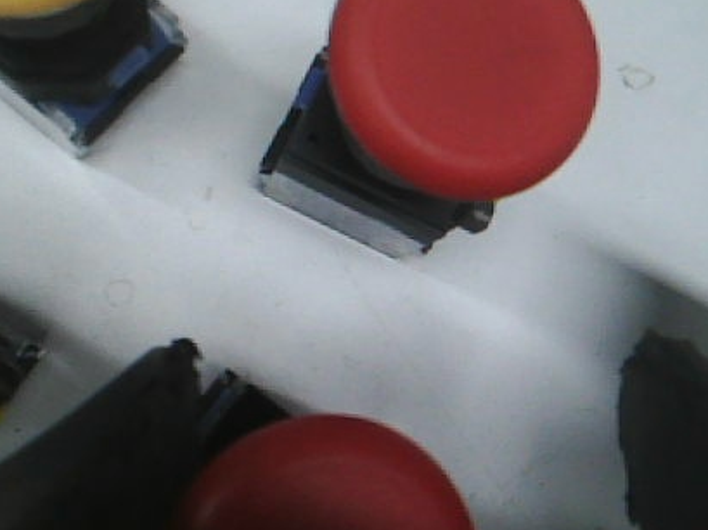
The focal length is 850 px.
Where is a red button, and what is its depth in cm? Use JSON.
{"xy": [466, 51], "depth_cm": 11.4}
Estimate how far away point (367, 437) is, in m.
0.101
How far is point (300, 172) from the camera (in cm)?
15.1
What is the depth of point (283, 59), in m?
0.185
